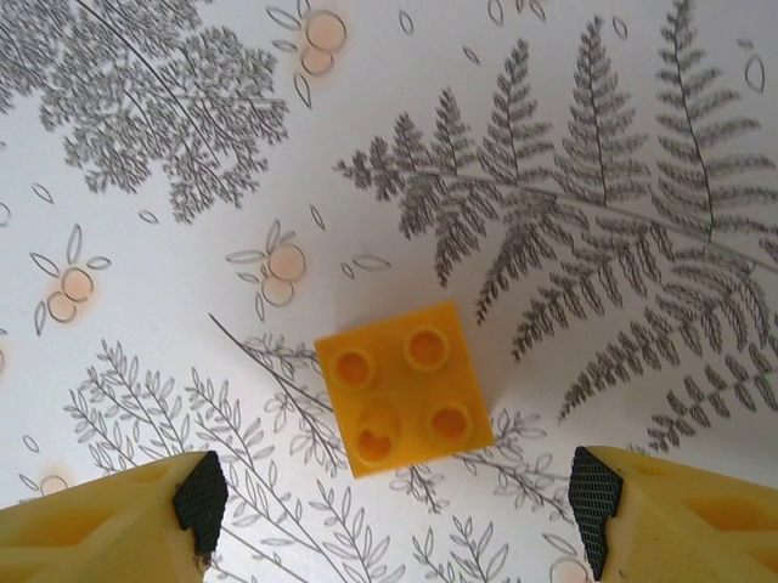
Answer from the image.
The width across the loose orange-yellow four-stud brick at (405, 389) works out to 32 mm.
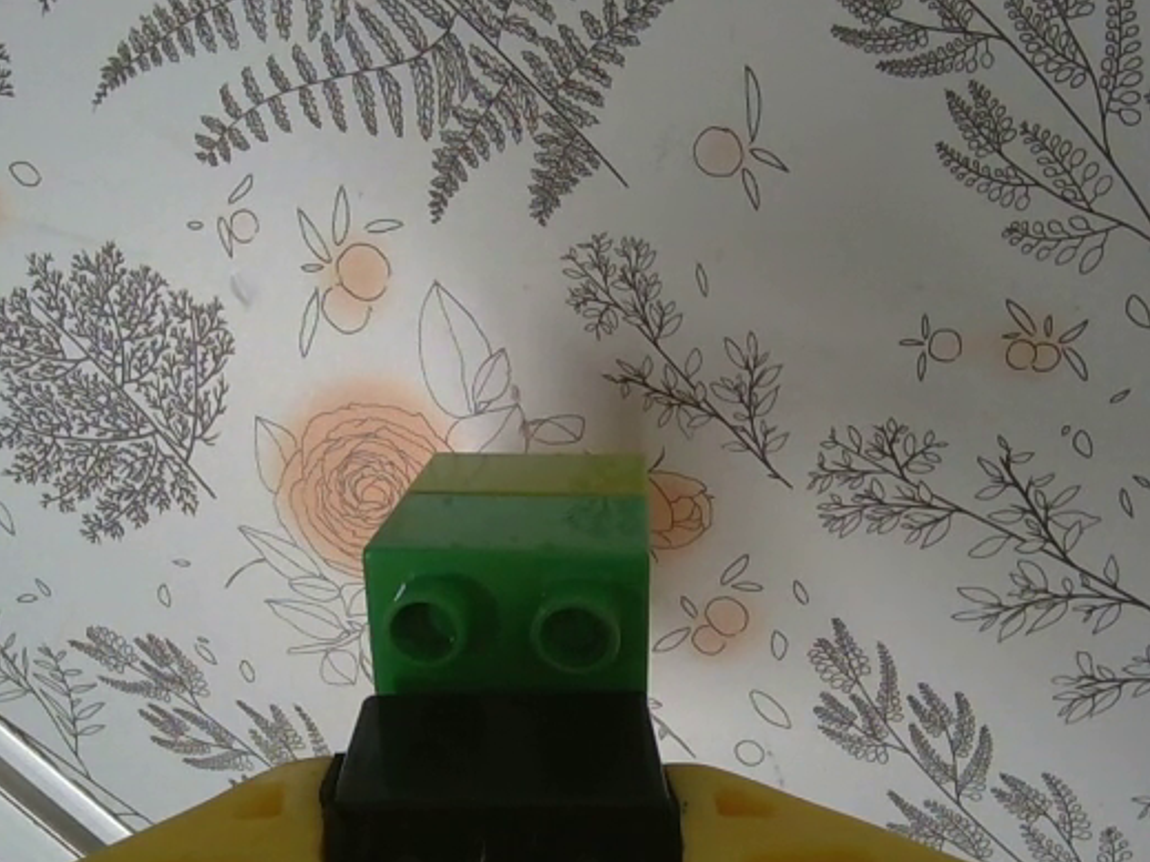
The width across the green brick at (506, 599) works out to 31 mm.
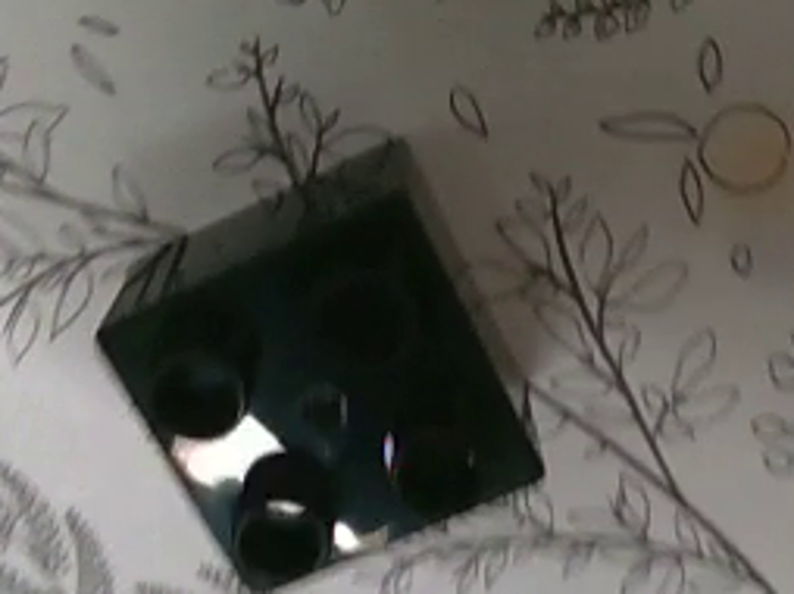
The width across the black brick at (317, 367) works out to 30 mm.
